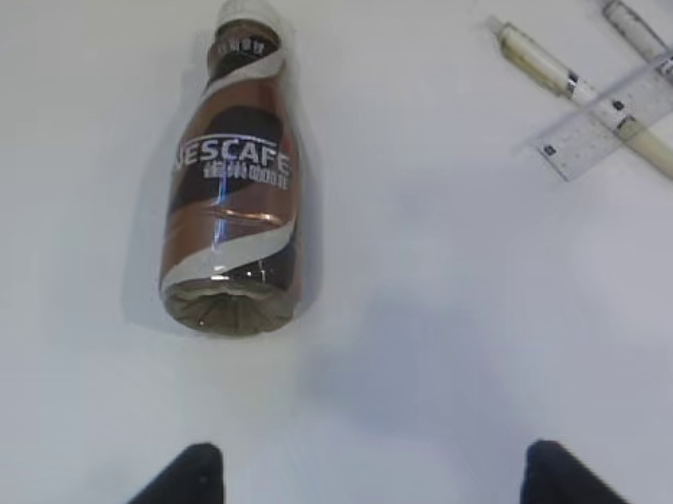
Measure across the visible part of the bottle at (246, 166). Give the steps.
Physical size ≈ 5.2 cm
Edges: (175, 166), (299, 166)
Size in pixels = 299 - 175 = 124 px
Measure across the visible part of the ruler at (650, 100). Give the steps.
Physical size ≈ 2.9 cm
Edges: (633, 74), (662, 117)
Size in pixels = √((662 - 633)² + (117 - 74)²) = 52 px
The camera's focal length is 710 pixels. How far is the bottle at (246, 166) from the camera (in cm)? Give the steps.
Depth = focal length · physical size / size in pixels = 710 · 5.2 / 124 = 29.8 cm
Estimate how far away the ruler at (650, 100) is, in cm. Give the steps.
Depth = focal length · physical size / size in pixels = 710 · 2.9 / 52 = 39.6 cm
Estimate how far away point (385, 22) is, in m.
0.395
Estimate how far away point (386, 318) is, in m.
0.335
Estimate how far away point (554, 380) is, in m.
0.332
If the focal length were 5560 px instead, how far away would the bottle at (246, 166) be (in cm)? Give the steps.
Depth = focal length · physical size / size in pixels = 5560 · 5.2 / 124 = 233.2 cm
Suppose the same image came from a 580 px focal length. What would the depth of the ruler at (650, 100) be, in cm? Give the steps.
Depth = focal length · physical size / size in pixels = 580 · 2.9 / 52 = 32.3 cm
